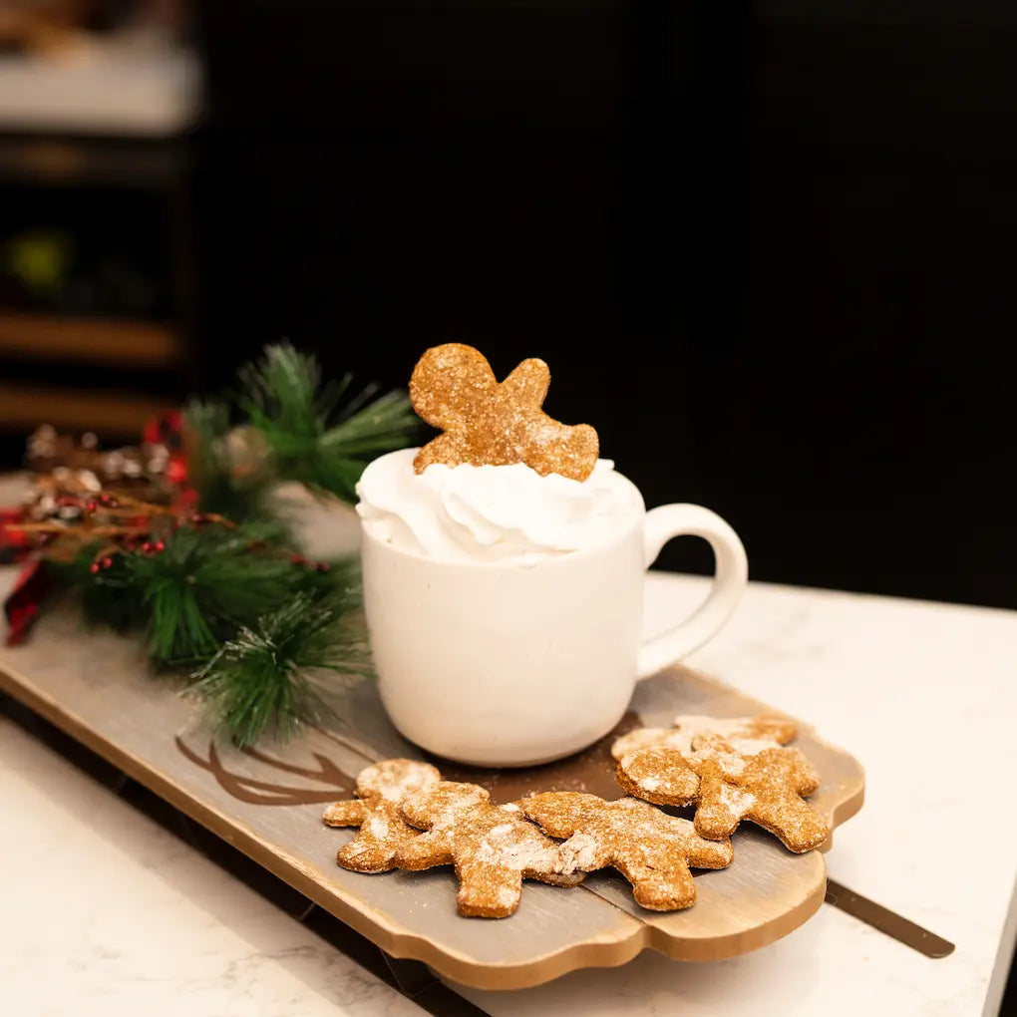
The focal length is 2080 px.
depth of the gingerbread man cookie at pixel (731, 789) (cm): 61
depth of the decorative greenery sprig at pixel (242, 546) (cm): 73
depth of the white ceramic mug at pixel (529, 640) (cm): 63
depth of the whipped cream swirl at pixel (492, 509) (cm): 62
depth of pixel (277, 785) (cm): 64
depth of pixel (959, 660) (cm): 75
